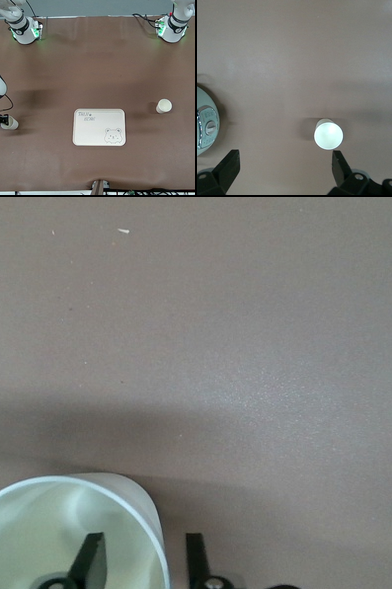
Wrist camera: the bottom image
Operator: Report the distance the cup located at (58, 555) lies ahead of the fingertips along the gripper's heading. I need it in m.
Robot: 0.02 m
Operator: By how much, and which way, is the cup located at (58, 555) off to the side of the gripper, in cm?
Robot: left by 4 cm
